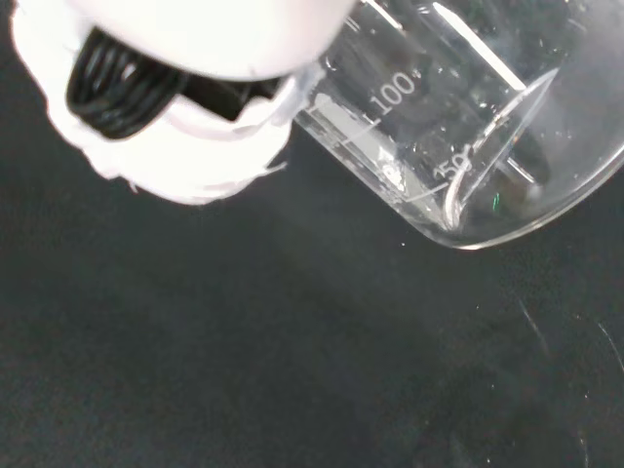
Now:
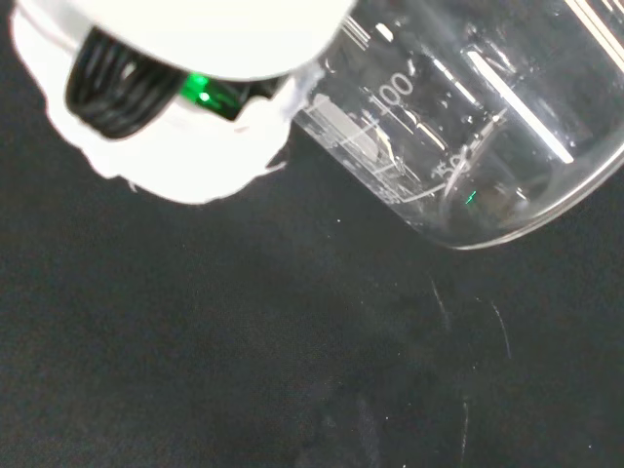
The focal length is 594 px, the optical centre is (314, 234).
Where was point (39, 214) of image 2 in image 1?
[98, 262]
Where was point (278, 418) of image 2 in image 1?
[361, 466]
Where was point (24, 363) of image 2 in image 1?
[89, 414]
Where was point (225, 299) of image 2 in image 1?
[289, 335]
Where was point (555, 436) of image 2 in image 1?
out of view
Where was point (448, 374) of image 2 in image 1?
[555, 407]
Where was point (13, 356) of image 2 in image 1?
[77, 407]
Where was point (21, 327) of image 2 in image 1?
[85, 376]
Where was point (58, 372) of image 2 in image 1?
[122, 423]
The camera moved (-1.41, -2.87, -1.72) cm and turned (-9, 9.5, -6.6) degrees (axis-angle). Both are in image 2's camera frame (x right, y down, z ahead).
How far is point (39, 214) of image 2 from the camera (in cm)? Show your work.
Match in image 1: (98, 262)
Lens distortion: small
With the camera's turn undone = (98, 262) rotated by (9, -9.5, 6.6) degrees = (-21, 133)
Parallax in y = 133 - 214 = -81 px
Pixels from centre = 133 - 234 = -101 px
Depth = (focal length * move down - pixels from centre * move ahead) / parallax = (594 * (-2.87) - (-101) * (-1.72)) / (-81) = (-1704.78 - 173.72) / (-81) = -1878.5 / (-81) = 23.2 cm
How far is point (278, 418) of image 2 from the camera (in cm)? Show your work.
Match in image 1: (361, 466)
Lens distortion: small
With the camera's turn undone = (361, 466) rotated by (9, -9.5, 6.6) degrees = (242, 363)
Parallax in y = 363 - 418 = -55 px
Pixels from centre = 363 - 234 = 129 px
Depth = (focal length * move down - pixels from centre * move ahead) / parallax = (594 * (-2.87) - 129 * (-1.72)) / (-55) = (-1704.78 - (-221.88)) / (-55) = -1482.9 / (-55) = 27.0 cm
